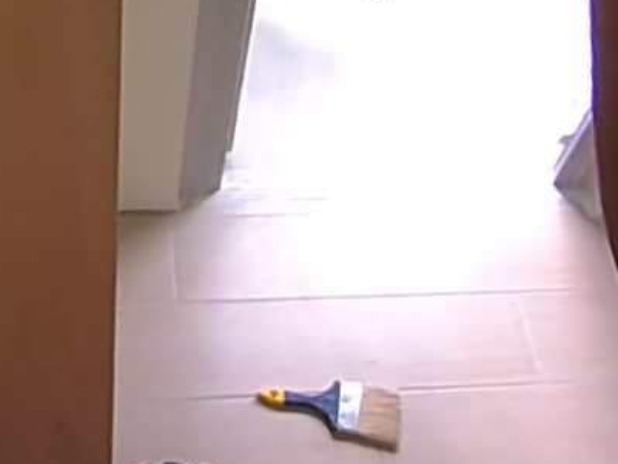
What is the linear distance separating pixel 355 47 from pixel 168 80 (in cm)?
68.4

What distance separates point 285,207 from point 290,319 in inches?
9.46

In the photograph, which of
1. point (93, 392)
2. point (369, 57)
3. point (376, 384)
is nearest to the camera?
point (93, 392)

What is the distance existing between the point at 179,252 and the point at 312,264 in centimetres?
24.1

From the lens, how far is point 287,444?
5.452 ft

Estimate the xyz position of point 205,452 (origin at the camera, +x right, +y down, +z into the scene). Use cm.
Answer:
(-17.2, 36.8, 164.0)

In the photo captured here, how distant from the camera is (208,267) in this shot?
70.36 inches

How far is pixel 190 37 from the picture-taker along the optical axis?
4.987 feet

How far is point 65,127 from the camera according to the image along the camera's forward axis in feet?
1.167

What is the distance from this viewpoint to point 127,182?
5.725 ft

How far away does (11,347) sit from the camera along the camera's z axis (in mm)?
485

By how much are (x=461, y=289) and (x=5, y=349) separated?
52.80 inches

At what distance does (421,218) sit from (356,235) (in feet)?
0.390

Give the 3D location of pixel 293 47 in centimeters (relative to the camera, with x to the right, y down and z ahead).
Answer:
(-3.6, -40.1, 218.6)

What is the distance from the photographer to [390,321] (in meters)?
1.799

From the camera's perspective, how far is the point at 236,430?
1.660 meters

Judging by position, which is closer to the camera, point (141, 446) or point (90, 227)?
point (90, 227)

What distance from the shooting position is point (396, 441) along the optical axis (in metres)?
1.658

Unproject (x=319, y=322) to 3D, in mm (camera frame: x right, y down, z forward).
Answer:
(17, 160, 1756)

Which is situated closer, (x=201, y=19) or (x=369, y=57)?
(x=201, y=19)

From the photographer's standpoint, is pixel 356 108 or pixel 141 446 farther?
pixel 356 108

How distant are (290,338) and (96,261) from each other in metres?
1.322

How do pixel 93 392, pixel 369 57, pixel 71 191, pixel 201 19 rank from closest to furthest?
pixel 71 191 → pixel 93 392 → pixel 201 19 → pixel 369 57
